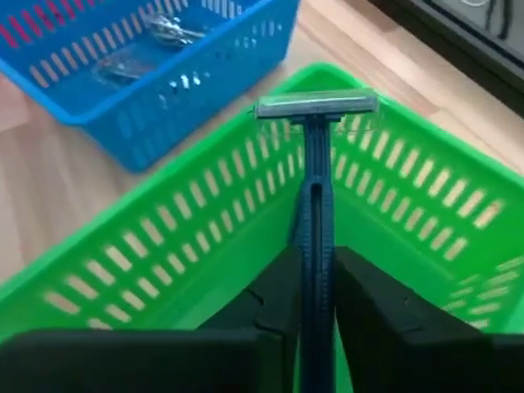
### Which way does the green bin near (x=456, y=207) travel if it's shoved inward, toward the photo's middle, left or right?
Left

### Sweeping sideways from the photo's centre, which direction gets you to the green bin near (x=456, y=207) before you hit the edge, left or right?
Right

